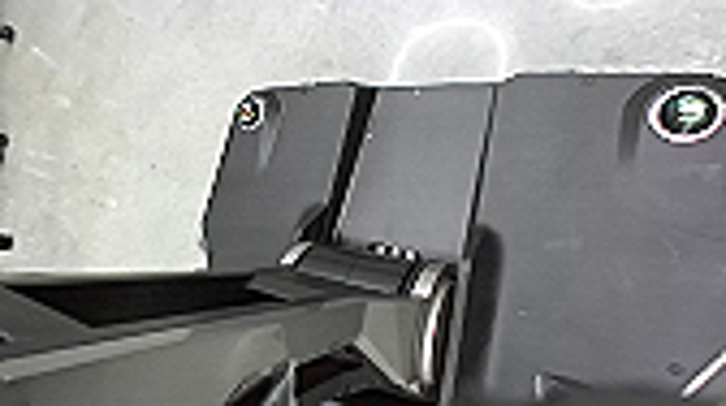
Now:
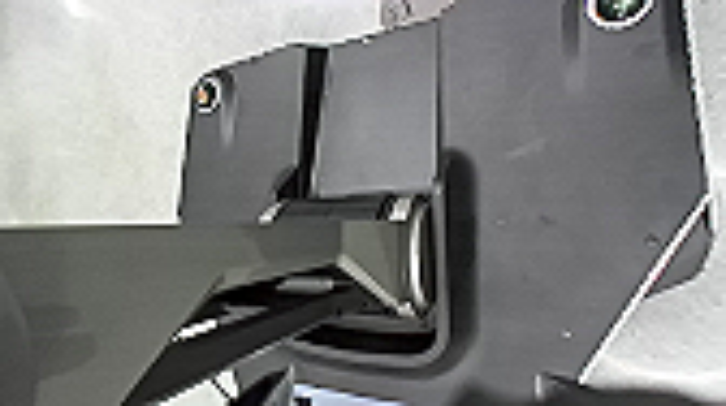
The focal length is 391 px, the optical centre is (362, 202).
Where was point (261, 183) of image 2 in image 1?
[288, 215]
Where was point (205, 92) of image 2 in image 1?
[251, 111]
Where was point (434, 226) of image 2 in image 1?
[454, 304]
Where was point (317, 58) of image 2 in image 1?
[365, 98]
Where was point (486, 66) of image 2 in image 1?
[534, 149]
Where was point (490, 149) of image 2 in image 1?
[525, 235]
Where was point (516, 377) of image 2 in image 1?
out of view
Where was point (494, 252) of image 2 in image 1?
[511, 343]
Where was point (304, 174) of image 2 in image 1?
[332, 215]
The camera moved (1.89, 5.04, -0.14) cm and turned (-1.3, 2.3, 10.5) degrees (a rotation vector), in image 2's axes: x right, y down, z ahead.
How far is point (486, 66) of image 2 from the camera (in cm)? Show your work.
Match in image 1: (534, 149)
Lens distortion: small
Without the rotation = (534, 149) rotated by (1.3, -2.3, -10.5) degrees = (503, 112)
Disparity in y = 112 - 66 = 46 px
Pixels from centre = 112 - 202 = -90 px
Depth = (focal length * move down - pixels from centre * move ahead) / disparity = (391 * 5.04 - (-90) * (-0.14)) / 46 = (1970.64 - 12.6) / 46 = 1958.04 / 46 = 42.6 cm
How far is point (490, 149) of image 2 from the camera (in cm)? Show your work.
Match in image 1: (525, 235)
Lens distortion: small
Without the rotation = (525, 235) rotated by (1.3, -2.3, -10.5) degrees = (509, 197)
Disparity in y = 197 - 149 = 48 px
Pixels from centre = 197 - 202 = -5 px
Depth = (focal length * move down - pixels from centre * move ahead) / disparity = (391 * 5.04 - (-5) * (-0.14)) / 48 = (1970.64 - 0.7) / 48 = 1969.94 / 48 = 41.0 cm
